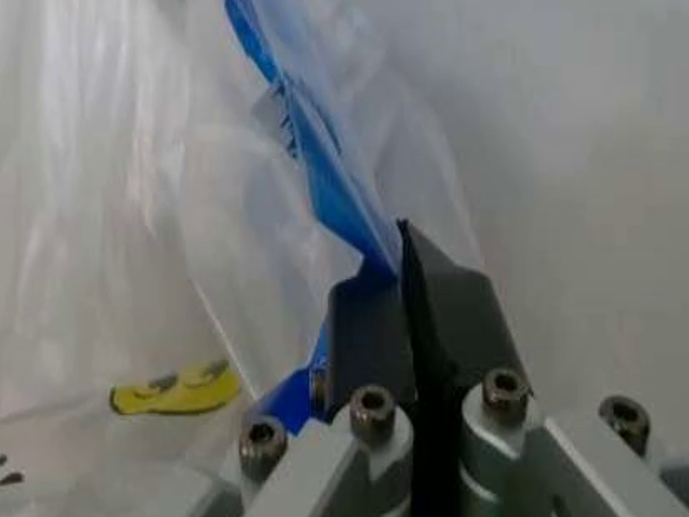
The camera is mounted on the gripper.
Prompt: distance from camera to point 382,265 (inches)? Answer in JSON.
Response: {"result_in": 4.8}

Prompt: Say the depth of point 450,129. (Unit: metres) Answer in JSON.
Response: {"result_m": 0.358}

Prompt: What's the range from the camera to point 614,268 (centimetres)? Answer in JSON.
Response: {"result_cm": 35.9}

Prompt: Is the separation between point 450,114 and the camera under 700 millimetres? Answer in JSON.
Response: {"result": true}

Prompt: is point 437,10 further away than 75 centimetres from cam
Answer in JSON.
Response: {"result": false}

